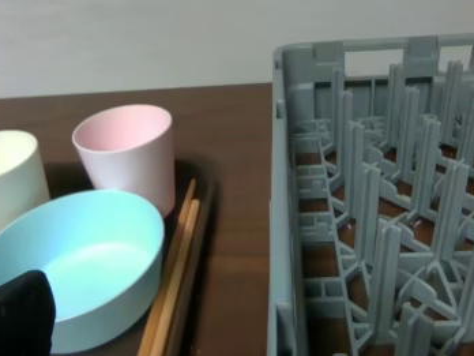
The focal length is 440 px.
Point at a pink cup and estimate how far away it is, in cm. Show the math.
Pixel: (125, 152)
Endpoints: (83, 163), (173, 159)
Apparent size = sqrt((173 - 83)**2 + (163 - 159)**2) = 90 px
Physical size ~ 6.6 cm
Distance from the camera = focal length * physical size / apparent size = 440 * 6.6 / 90 = 32.3 cm
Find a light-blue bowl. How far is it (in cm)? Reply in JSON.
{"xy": [86, 238], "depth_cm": 33.5}
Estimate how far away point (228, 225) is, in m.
0.37
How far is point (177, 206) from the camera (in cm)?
39.3
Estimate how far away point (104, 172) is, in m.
0.33
